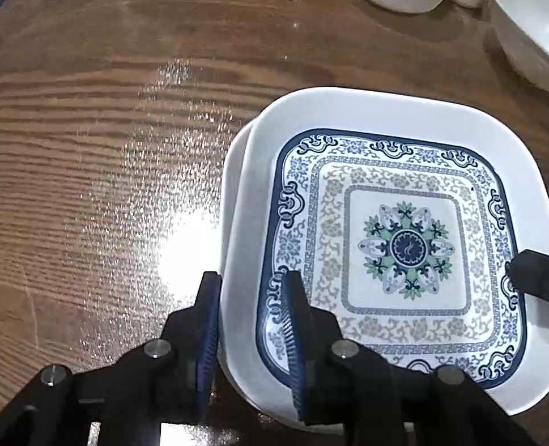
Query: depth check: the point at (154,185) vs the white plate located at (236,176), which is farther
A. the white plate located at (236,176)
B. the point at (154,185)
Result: B. the point at (154,185)
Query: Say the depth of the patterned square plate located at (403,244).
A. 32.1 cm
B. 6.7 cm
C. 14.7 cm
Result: C. 14.7 cm
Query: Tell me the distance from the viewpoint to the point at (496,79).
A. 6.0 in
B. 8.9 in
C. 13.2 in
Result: B. 8.9 in
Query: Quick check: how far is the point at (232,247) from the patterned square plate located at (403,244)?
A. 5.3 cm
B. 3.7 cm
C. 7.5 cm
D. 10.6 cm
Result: C. 7.5 cm
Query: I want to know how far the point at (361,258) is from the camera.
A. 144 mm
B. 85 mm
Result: A. 144 mm
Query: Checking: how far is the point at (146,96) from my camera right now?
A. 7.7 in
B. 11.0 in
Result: A. 7.7 in
